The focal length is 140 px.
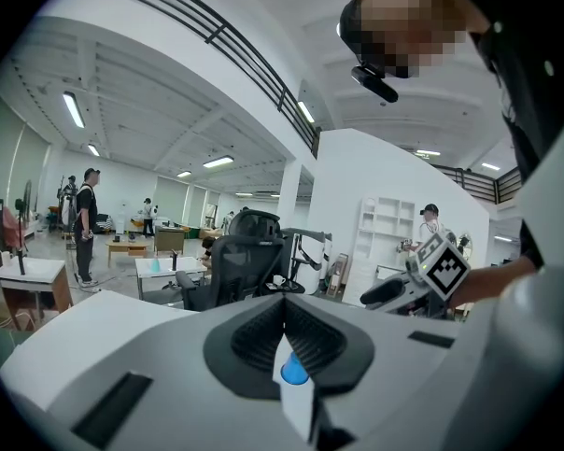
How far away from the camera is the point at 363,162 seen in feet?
8.360

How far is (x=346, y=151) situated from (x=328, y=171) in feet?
2.025

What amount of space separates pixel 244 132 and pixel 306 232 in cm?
202.8

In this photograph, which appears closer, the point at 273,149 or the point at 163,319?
the point at 163,319

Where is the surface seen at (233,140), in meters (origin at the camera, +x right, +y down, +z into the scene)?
(-0.949, -1.689, 2.453)

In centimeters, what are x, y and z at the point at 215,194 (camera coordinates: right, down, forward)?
(-248.6, -115.0, 487.9)

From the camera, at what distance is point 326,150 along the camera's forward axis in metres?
3.060

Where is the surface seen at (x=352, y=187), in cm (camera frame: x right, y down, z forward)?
(143.6, -77.8, 264.5)

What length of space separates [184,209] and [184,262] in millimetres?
4688

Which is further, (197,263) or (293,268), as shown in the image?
(293,268)

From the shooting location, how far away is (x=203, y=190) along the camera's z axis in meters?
4.910

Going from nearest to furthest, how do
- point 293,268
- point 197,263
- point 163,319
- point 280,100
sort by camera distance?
1. point 163,319
2. point 197,263
3. point 293,268
4. point 280,100

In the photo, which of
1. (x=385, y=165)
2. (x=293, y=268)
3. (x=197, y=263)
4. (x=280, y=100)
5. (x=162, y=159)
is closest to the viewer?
(x=197, y=263)

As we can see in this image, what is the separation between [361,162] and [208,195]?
488.8cm

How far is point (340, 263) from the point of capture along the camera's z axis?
218.3 cm

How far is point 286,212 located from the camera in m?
2.447

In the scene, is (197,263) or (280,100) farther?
(280,100)

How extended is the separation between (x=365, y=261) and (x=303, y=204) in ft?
11.336

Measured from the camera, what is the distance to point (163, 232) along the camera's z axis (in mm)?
3031

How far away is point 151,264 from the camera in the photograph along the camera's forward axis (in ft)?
3.330

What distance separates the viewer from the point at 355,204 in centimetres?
258.2

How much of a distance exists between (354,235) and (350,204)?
63.4 cm

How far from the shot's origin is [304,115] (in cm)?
278.9
